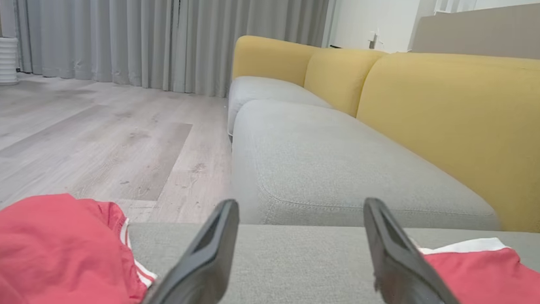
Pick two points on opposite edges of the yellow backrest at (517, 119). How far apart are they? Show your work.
Real size ≈ 41.0 cm
Edges: (501, 220), (527, 60)
Size in pixels = √((527 - 501)² + (220 - 60)²) = 162 px
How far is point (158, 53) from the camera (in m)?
3.19
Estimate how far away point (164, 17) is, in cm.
308.8
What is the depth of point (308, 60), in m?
2.64
